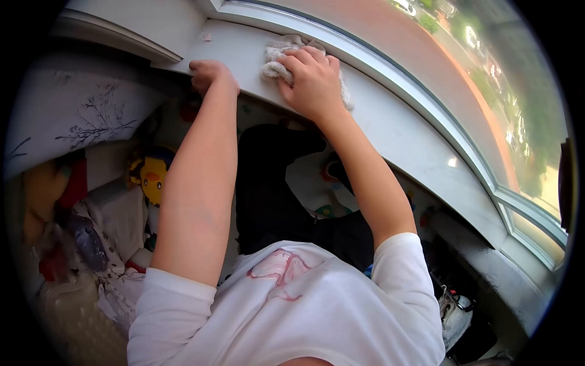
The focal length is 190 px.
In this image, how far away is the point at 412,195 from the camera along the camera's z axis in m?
1.070

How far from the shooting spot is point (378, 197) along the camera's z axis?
272 mm

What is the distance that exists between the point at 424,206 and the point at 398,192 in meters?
1.118

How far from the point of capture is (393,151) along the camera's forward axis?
35.4cm

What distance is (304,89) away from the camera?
0.802ft

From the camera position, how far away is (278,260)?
0.995ft

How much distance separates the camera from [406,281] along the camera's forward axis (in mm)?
195

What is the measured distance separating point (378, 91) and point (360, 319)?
15.45 inches

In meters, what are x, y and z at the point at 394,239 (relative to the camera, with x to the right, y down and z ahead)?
(0.162, 0.081, 0.245)

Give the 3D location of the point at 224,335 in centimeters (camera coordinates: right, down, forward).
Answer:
(-7.1, 16.3, 14.5)

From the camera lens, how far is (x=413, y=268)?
8.10 inches

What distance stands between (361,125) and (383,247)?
229 millimetres

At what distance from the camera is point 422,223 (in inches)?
42.31

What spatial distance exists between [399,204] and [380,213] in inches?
1.42

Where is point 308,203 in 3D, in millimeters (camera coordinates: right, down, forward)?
(110, 101, 1063)

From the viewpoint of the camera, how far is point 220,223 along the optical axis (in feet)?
0.621

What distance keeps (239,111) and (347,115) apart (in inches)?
28.20
